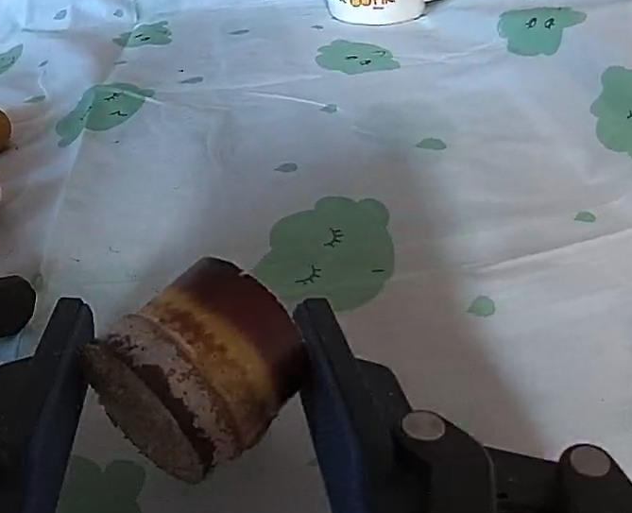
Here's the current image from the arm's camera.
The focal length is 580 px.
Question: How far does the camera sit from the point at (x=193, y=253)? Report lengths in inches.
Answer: 7.7 inches

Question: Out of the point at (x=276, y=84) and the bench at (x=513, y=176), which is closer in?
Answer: the bench at (x=513, y=176)

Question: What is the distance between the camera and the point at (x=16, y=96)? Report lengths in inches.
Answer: 12.8 inches

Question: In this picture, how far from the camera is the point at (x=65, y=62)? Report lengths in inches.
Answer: 14.0 inches

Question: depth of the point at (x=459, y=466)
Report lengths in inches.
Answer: 2.9 inches

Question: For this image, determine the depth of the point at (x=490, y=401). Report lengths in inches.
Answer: 5.6 inches

